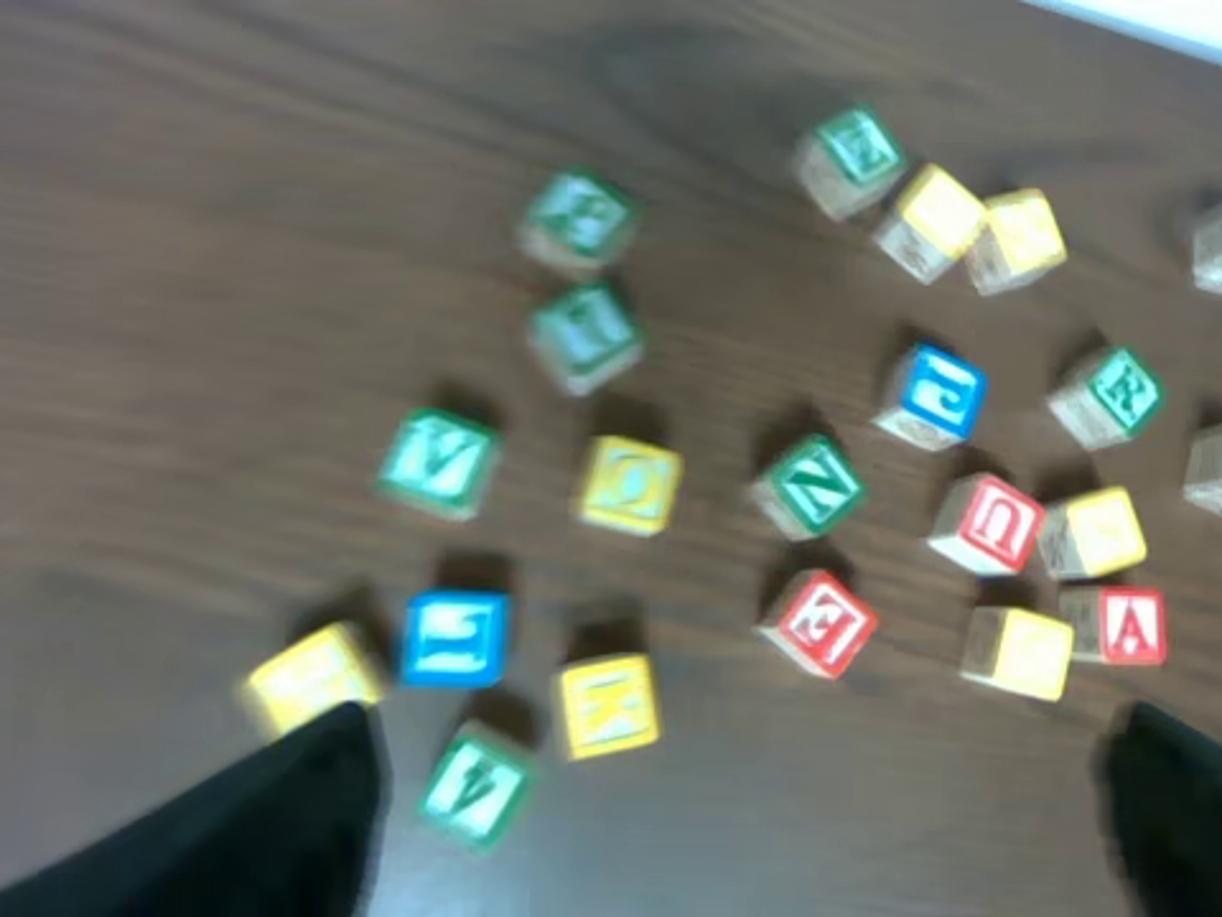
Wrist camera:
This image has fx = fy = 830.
What's the grasp width for the blue block at (456, 620)? 33 millimetres
Checking: how far is the blue block at (456, 620) from my camera right now? 281 millimetres
